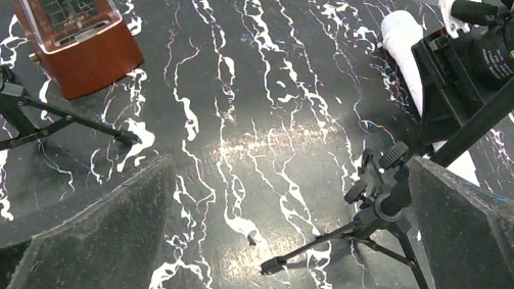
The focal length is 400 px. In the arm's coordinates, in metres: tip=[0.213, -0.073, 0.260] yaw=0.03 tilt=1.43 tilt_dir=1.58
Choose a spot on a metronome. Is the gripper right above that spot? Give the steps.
Metronome: at (85, 47)
Going straight down, the gripper lands at: (251, 280)
Error right in the picture ~ -0.177 m
Error up in the picture ~ 0.198 m
Picture right, in the arm's axes = (cos(yaw), sin(yaw)) = (cos(0.03), sin(0.03)) = (1.000, 0.030)
Picture up, in the arm's axes = (-sin(yaw), cos(yaw)) = (-0.030, 1.000)
Move = error right * picture right + error up * picture up = -0.177 * (1.000, 0.030) + 0.198 * (-0.030, 1.000) = (-0.183, 0.193) m
New position = tip + move = (0.213, -0.073) + (-0.183, 0.193) = (0.030, 0.120) m
Length of the move = sqrt((-0.183)**2 + 0.193**2) = 0.266 m
Lined up (within 0.02 m)? 0.266 >= 0.02, so no
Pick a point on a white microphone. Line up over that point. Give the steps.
White microphone: at (401, 30)
Going straight down, the gripper lands at: (251, 280)
Error right in the picture ~ 0.159 m
Error up in the picture ~ 0.278 m
Picture right, in the arm's axes = (cos(yaw), sin(yaw)) = (cos(0.03), sin(0.03)) = (1.000, 0.030)
Picture up, in the arm's axes = (-sin(yaw), cos(yaw)) = (-0.030, 1.000)
Move = error right * picture right + error up * picture up = 0.159 * (1.000, 0.030) + 0.278 * (-0.030, 1.000) = (0.151, 0.283) m
New position = tip + move = (0.213, -0.073) + (0.151, 0.283) = (0.364, 0.210) m
Length of the move = sqrt(0.151**2 + 0.283**2) = 0.321 m
Lined up before the move (within 0.02 m)? 0.321 >= 0.02, so no
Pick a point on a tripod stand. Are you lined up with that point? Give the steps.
Tripod stand: at (380, 210)
Going straight down, the gripper lands at: (251, 280)
Error right in the picture ~ 0.088 m
Error up in the picture ~ 0.035 m
Picture right, in the arm's axes = (cos(yaw), sin(yaw)) = (cos(0.03), sin(0.03)) = (1.000, 0.030)
Picture up, in the arm's axes = (-sin(yaw), cos(yaw)) = (-0.030, 1.000)
Move = error right * picture right + error up * picture up = 0.088 * (1.000, 0.030) + 0.035 * (-0.030, 1.000) = (0.087, 0.038) m
New position = tip + move = (0.213, -0.073) + (0.087, 0.038) = (0.300, -0.035) m
Length of the move = sqrt(0.087**2 + 0.038**2) = 0.095 m
Lined up (within 0.02 m)? 0.095 >= 0.02, so no
